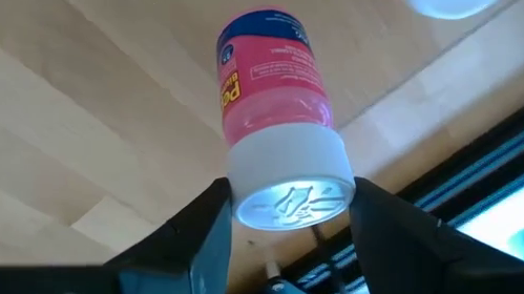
The estimate for the length of the small pink plastic bottle is 7.4 centimetres.
The small pink plastic bottle has a width of 3.3 centimetres.
